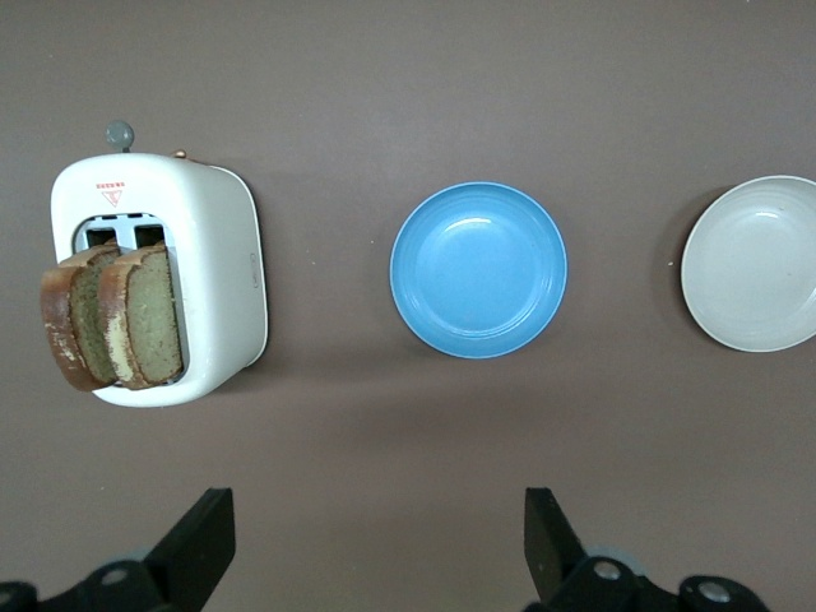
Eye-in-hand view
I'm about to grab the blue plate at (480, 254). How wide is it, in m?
It's about 0.197 m across.
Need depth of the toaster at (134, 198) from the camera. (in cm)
Around 40.8 cm.
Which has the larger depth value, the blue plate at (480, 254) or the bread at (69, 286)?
The blue plate lies farther out.
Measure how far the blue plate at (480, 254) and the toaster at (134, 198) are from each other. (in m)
It's about 0.349 m.
